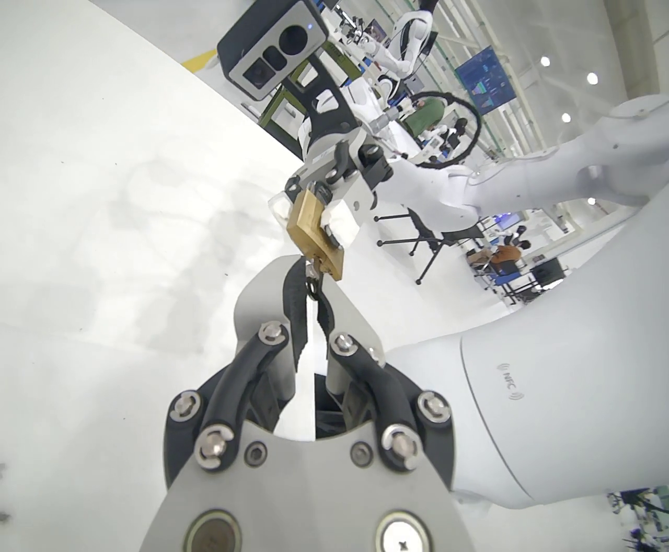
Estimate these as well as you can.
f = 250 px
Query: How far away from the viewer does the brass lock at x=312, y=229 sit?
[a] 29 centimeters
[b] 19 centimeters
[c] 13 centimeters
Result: c
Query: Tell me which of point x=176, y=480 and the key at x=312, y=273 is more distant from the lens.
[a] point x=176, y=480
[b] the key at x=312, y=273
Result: b
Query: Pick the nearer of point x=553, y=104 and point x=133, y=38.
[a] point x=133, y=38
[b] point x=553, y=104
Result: a
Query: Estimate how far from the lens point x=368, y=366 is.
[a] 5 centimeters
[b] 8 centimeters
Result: b
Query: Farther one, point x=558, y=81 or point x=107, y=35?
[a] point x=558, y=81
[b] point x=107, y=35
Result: a
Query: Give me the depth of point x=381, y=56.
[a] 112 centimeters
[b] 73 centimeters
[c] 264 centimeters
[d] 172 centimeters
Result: d
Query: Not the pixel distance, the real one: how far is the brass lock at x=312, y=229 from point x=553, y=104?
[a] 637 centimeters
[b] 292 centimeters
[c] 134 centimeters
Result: a
